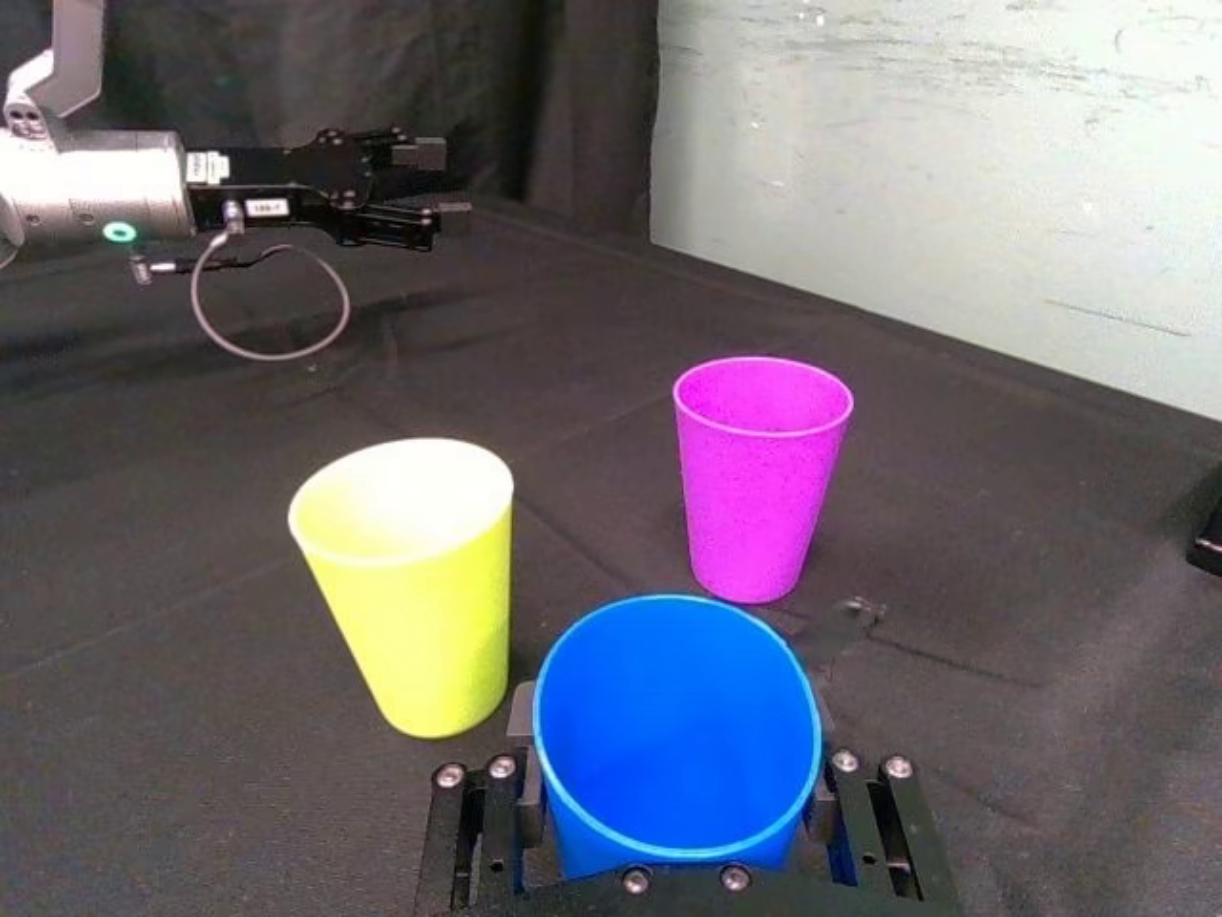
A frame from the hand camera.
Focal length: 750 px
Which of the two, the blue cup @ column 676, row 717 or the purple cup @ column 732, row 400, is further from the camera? purple cup
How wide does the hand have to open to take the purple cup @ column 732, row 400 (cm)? 5.1
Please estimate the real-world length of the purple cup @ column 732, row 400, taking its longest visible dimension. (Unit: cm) 9.6
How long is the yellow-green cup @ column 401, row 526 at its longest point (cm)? 9.2
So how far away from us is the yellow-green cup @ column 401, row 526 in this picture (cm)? 24.9
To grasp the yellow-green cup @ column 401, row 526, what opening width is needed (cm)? 5.3
